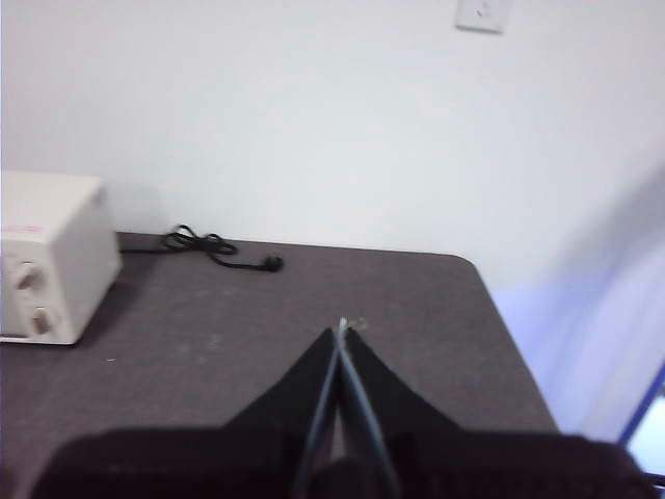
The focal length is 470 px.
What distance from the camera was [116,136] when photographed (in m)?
0.887

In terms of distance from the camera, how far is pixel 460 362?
2.570 ft

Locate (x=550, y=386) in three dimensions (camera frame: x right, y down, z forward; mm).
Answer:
(575, 380, 1296)

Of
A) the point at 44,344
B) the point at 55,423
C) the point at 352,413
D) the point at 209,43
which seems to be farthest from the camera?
the point at 209,43

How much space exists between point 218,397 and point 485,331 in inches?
19.07

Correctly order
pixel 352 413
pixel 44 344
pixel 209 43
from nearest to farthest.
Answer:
pixel 352 413 → pixel 44 344 → pixel 209 43

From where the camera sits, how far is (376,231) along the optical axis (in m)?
1.032

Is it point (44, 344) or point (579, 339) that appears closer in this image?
point (44, 344)

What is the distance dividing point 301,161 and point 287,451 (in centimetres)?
89.8

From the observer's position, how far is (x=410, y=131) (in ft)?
2.981

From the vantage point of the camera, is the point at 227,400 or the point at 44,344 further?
the point at 44,344

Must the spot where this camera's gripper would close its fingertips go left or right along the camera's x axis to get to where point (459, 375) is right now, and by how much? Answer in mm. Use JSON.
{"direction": "right", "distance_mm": 192}

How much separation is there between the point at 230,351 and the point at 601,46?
82.8 cm

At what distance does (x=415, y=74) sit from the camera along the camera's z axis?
851 millimetres

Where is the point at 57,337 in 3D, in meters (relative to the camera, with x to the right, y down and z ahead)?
(-0.405, 0.128, 0.673)

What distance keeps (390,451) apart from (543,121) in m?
0.957

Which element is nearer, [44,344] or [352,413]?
[352,413]

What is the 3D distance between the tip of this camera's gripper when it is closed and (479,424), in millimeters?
628

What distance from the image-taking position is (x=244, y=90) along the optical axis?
853 mm

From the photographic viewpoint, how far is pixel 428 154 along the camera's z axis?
0.936 m

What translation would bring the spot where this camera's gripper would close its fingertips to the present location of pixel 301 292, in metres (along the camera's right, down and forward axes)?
(-0.075, 0.060, 0.762)

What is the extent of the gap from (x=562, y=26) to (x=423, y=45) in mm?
241

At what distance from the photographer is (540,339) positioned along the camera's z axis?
3.955 ft

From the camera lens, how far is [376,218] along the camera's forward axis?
3.326 feet

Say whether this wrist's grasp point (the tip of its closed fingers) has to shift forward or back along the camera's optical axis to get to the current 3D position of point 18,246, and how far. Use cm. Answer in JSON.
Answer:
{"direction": "forward", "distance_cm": 46.0}

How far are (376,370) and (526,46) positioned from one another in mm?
883

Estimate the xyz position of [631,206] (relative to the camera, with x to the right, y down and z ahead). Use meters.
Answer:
(0.628, -0.090, 1.019)
